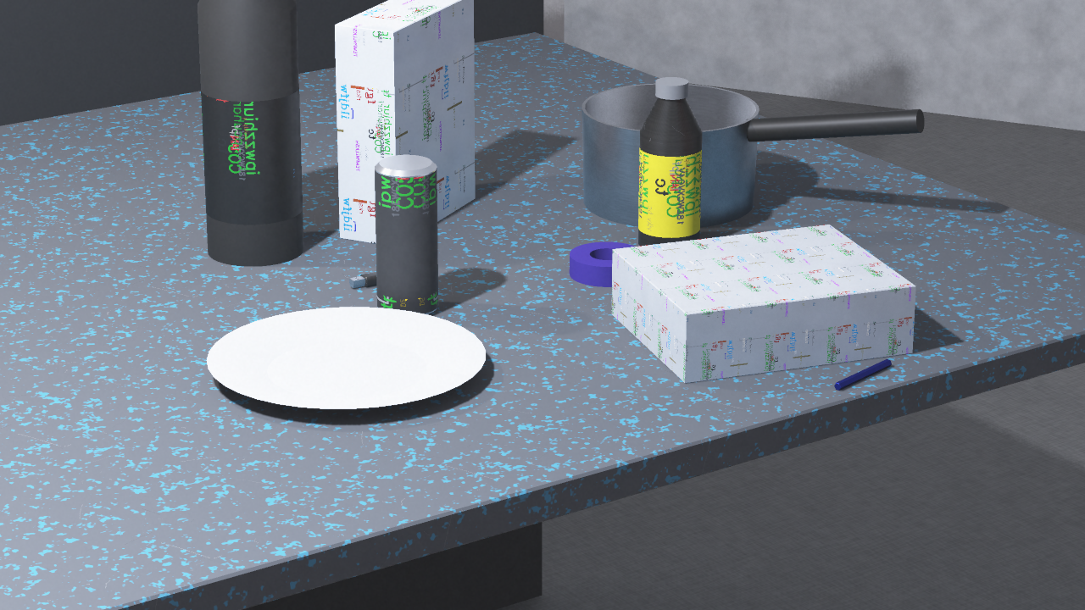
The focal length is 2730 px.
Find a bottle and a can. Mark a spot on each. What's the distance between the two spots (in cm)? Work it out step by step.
Bottle: pixel (670, 168), depth ≈ 247.8 cm
Can: pixel (407, 234), depth ≈ 231.2 cm
Difference in the image plane ≈ 23.9 cm
Depth difference = 247.8 − 231.2 = 16.6 cm
Total distance = √(difference in the image plane² + depth difference²) = √(23.9² + 16.6²) = 29.1 cm
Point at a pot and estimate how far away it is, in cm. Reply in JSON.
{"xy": [718, 146], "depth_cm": 255.2}
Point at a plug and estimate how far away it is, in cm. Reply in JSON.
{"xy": [364, 280], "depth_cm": 241.4}
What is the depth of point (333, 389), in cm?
218.3
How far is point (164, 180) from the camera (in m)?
2.708
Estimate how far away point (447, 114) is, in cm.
257.0
